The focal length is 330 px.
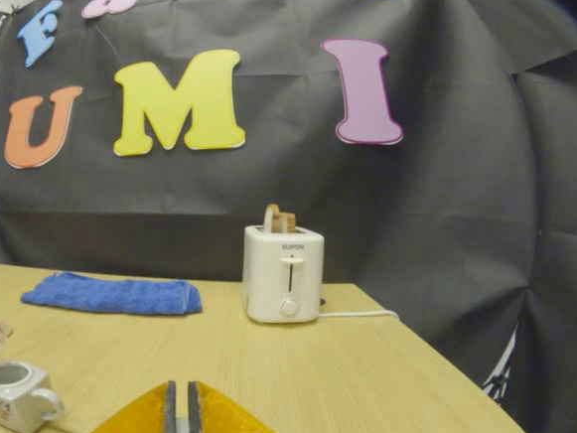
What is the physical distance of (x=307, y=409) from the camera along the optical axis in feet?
0.851

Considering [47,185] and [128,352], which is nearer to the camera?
[128,352]

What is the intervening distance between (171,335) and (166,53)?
31.29 inches

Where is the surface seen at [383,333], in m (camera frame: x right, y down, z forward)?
(0.169, 0.205, 0.472)

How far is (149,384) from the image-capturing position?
0.271 m

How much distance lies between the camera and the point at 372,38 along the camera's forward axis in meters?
0.654

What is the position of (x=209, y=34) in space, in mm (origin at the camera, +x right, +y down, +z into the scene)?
(-164, -571, 713)

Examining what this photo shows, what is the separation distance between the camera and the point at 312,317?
0.508 metres

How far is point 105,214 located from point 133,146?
0.704 ft

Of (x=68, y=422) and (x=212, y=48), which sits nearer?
(x=68, y=422)

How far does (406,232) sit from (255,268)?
1.257ft

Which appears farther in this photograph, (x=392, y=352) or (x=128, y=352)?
(x=392, y=352)

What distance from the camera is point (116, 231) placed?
70.7 centimetres

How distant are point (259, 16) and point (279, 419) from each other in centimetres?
95.0

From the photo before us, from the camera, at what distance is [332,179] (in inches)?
27.27

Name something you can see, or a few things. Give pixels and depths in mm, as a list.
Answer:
- teapot (14, 393): 128 mm
- white toaster (283, 274): 491 mm
- blue cloth (112, 295): 505 mm

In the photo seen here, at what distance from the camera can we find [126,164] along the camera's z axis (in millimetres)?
721

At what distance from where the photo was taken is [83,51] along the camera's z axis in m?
0.734
